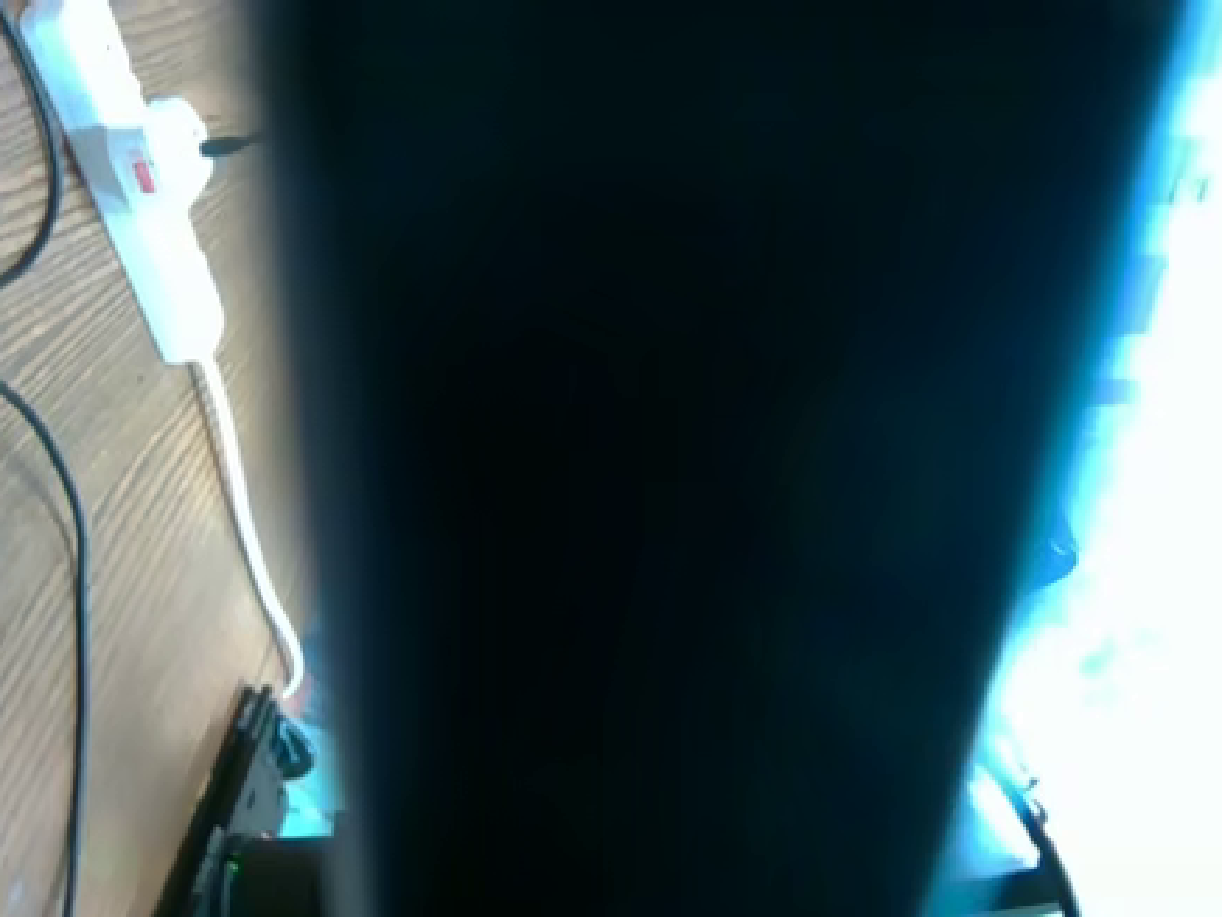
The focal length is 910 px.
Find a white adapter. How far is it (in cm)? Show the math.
Pixel: (133, 138)
Endpoints: (94, 191), (197, 146)
Size in pixels = sqrt((197 - 94)**2 + (191 - 146)**2) = 112 px
Actual size ~ 6.0 cm
Depth = focal length * actual size / size in pixels = 910 * 6.0 / 112 = 48.8 cm
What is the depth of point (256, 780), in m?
0.607
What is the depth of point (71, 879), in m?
0.433
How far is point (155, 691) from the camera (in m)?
0.526
